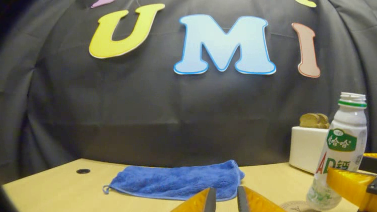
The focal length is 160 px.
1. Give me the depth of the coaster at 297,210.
18.9 centimetres
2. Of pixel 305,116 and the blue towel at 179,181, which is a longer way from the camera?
Pixel 305,116
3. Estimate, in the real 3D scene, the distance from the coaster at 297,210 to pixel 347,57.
84.2 centimetres
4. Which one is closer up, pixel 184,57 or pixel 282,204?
Pixel 282,204
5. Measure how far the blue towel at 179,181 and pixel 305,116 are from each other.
47.1 centimetres
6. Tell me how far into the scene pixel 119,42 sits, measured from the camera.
57.6 centimetres
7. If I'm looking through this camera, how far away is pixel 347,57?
46.5 centimetres
